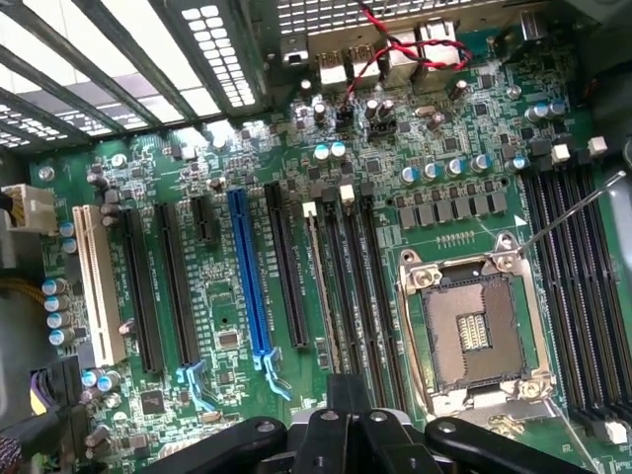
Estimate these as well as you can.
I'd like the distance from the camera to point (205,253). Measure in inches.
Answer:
8.6
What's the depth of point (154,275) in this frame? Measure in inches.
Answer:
8.6
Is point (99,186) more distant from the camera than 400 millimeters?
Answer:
No
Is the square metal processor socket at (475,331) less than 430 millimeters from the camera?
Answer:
Yes
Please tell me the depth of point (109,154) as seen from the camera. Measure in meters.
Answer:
0.221
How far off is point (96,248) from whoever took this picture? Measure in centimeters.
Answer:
20.5
